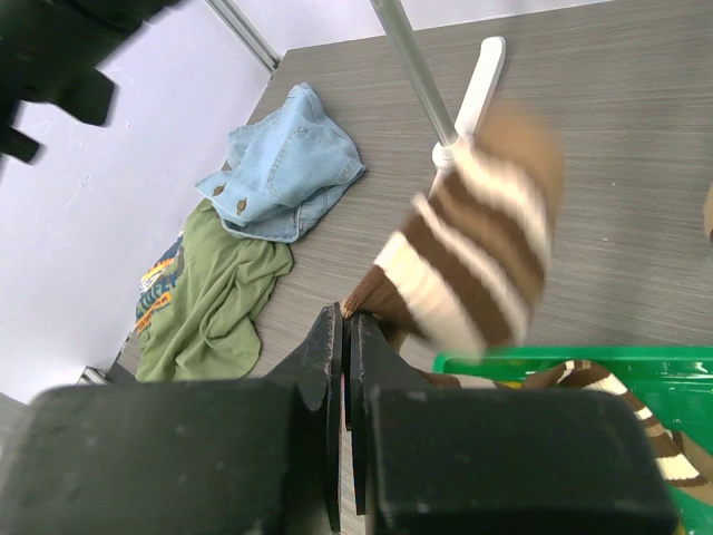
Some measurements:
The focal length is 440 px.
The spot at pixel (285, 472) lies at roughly 4 centimetres from the camera.
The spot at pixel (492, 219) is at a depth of 15 centimetres.
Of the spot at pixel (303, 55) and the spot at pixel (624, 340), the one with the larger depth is the spot at pixel (303, 55).
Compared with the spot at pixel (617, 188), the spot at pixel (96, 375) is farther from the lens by 34 centimetres.
